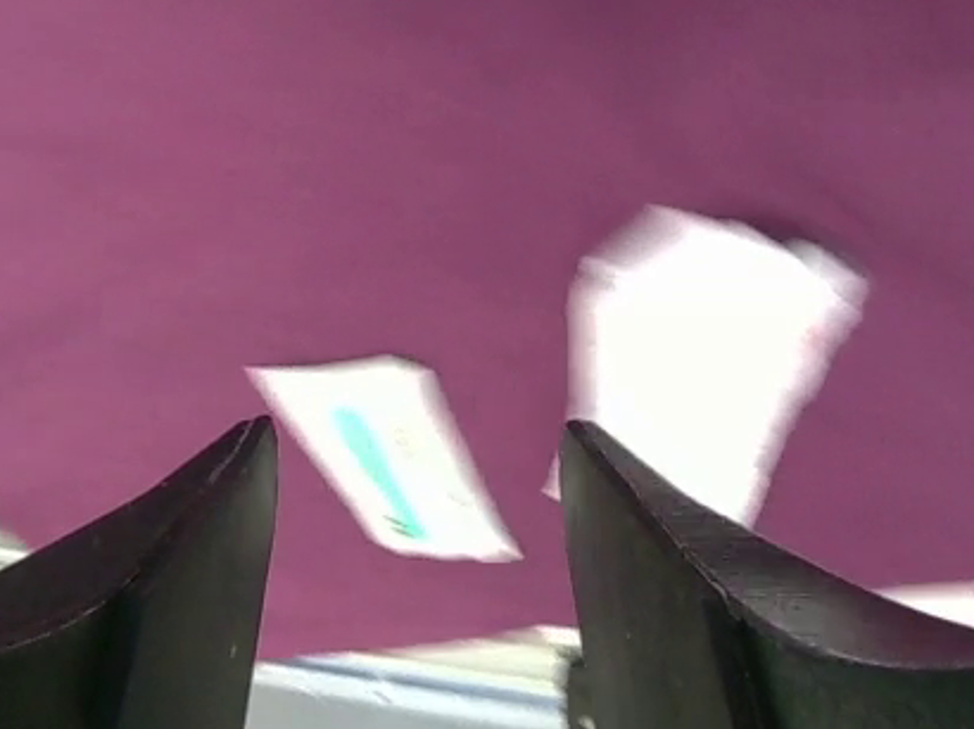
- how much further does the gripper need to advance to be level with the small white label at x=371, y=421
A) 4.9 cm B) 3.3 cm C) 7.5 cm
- C)
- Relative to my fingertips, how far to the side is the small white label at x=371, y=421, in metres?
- left: 0.015 m
